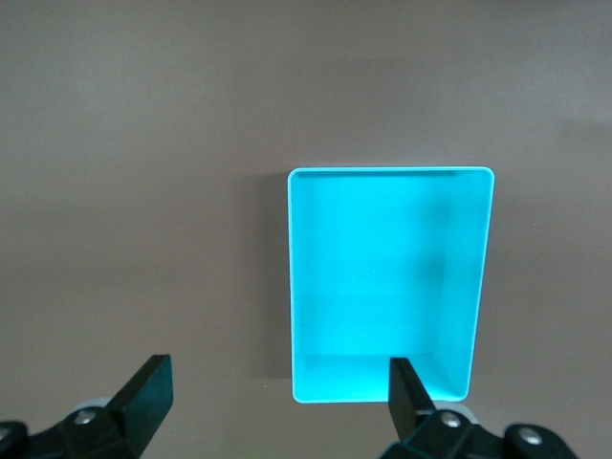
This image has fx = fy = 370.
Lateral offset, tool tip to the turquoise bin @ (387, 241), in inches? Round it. Right 5 in.
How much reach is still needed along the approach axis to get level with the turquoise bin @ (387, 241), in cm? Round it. 39 cm.
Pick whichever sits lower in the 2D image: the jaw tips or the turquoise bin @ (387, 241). The jaw tips.
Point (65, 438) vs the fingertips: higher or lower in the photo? Lower.
